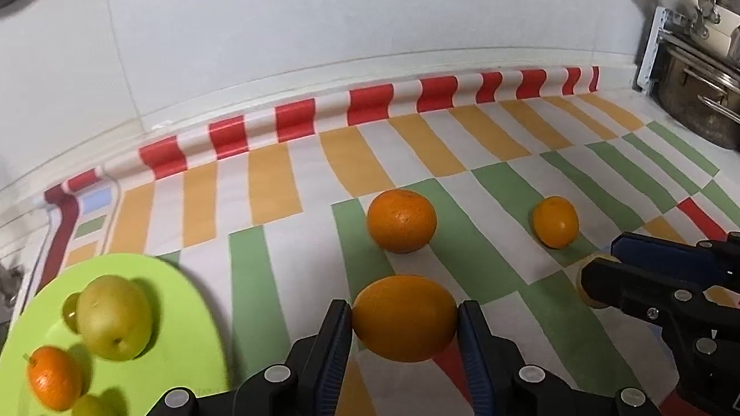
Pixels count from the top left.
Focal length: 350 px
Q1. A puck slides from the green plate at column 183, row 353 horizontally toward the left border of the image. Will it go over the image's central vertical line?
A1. no

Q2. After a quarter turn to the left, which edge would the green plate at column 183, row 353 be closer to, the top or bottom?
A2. bottom

